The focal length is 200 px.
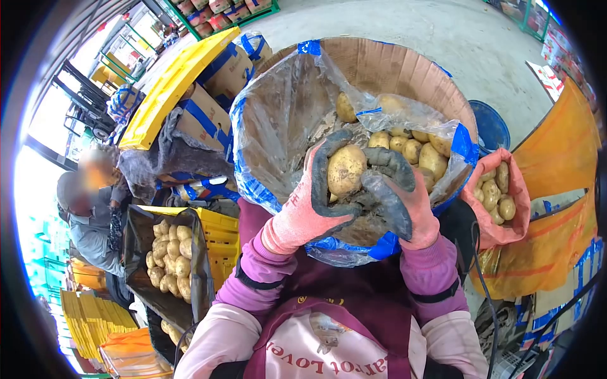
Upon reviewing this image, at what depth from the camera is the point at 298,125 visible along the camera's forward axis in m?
0.50

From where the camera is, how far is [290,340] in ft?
0.68

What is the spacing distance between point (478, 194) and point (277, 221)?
1.868ft

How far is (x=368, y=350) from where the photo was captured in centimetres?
17.9

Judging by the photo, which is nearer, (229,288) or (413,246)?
(413,246)

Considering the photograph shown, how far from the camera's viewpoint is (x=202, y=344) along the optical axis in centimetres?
16.9

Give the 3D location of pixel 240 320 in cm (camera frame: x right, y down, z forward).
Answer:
(-11.6, 20.4, 24.6)

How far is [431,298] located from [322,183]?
25.8cm

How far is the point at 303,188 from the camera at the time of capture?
0.23 meters

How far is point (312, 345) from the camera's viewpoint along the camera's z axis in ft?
0.64

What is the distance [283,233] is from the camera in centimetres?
23.8

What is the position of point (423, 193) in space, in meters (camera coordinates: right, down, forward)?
(0.138, 0.001, 0.216)

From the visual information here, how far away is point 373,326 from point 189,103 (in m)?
0.72

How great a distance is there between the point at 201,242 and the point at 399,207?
0.46m

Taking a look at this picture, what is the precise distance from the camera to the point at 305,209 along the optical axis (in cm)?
22.7

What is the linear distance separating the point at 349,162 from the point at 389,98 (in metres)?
0.32

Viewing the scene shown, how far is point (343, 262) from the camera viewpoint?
275 millimetres

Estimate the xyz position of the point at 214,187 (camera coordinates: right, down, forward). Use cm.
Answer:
(-40.7, -1.9, 73.1)

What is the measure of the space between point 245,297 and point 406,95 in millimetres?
579
